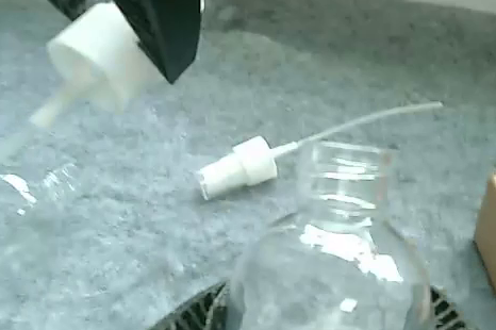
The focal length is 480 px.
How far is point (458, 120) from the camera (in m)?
0.300
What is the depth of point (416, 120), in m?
0.301
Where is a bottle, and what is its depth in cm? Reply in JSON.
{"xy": [327, 327], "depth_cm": 9.5}
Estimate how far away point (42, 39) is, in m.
0.381
